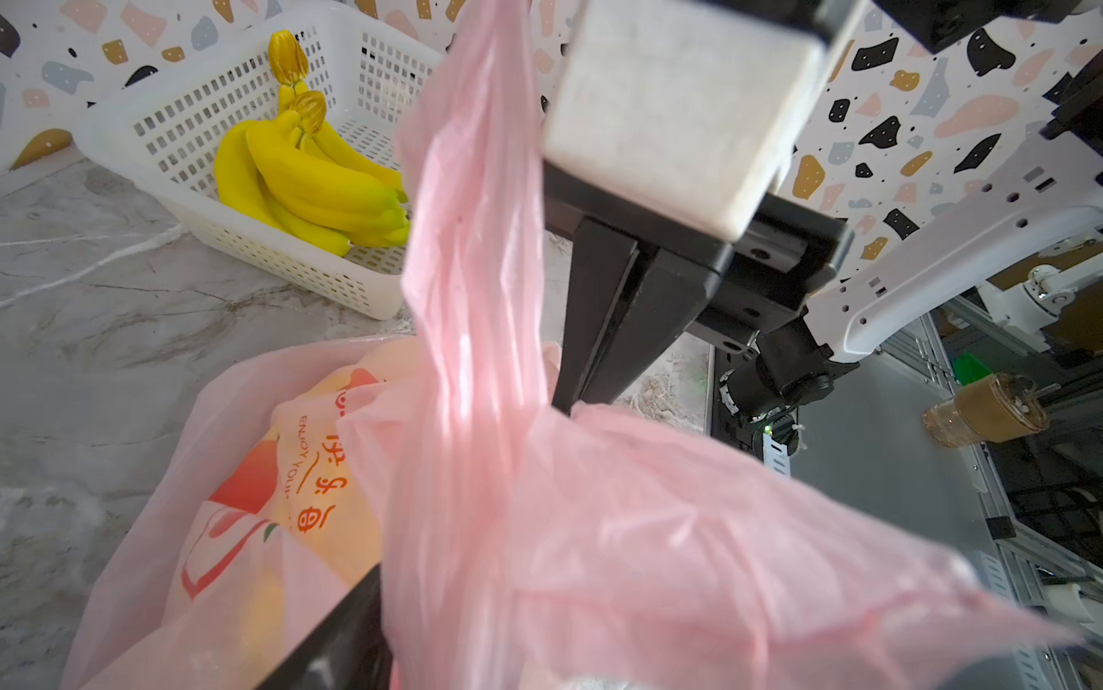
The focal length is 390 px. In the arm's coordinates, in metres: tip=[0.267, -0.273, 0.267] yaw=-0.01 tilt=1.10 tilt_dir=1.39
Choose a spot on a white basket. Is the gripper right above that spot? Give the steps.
White basket: pixel (155, 130)
Where the gripper would land: (435, 622)
Offset right in the picture ≈ -0.283 m
Offset up in the picture ≈ 0.311 m
Picture right, in the arm's axes = (cos(yaw), sin(yaw)) = (cos(-0.01), sin(-0.01)) = (1.000, -0.010)
Picture up, in the arm's axes = (-sin(yaw), cos(yaw)) = (0.010, 1.000)
Move = offset right · picture right + offset up · picture up = -0.283 · (1.000, -0.010) + 0.311 · (0.010, 1.000) = (-0.280, 0.314) m
Goal = tip + move = (0.267, -0.273) + (-0.280, 0.314) = (-0.013, 0.041) m
Distance to move = √((-0.280)² + 0.314²) = 0.421 m
Lined up (within 0.02 m)? 0.421 ≥ 0.02, so no
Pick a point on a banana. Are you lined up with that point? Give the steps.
Banana: pixel (293, 221)
Where the gripper would land: (435, 622)
Offset right in the picture ≈ -0.187 m
Offset up in the picture ≈ 0.300 m
Picture right, in the arm's axes = (cos(yaw), sin(yaw)) = (cos(-0.01), sin(-0.01)) = (1.000, -0.010)
Picture up, in the arm's axes = (-sin(yaw), cos(yaw)) = (0.010, 1.000)
Move = offset right · picture right + offset up · picture up = -0.187 · (1.000, -0.010) + 0.300 · (0.010, 1.000) = (-0.184, 0.302) m
Goal = tip + move = (0.267, -0.273) + (-0.184, 0.302) = (0.083, 0.029) m
Distance to move = √((-0.184)² + 0.302²) = 0.354 m
Lined up (within 0.02 m)? 0.354 ≥ 0.02, so no
